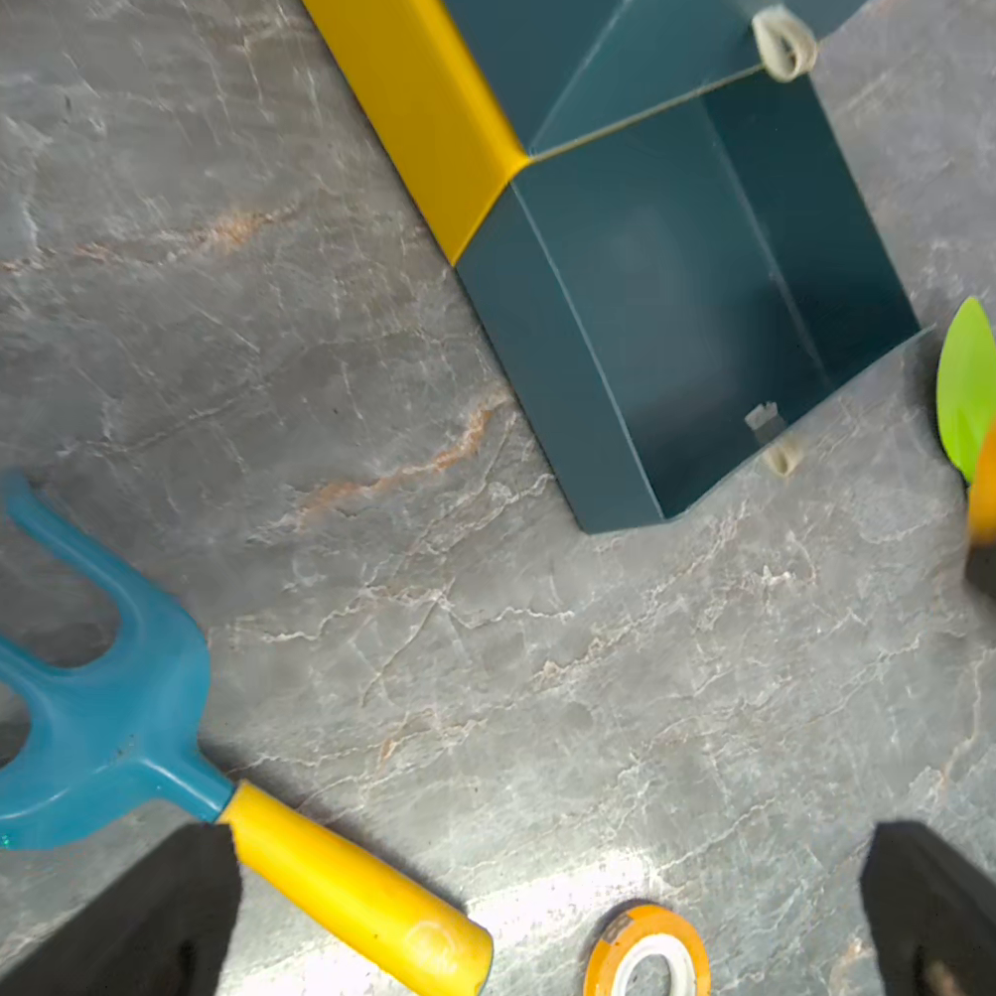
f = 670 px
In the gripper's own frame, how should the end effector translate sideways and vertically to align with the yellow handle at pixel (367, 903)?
left 5.4 cm, down 11.9 cm
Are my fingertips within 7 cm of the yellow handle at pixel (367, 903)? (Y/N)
N
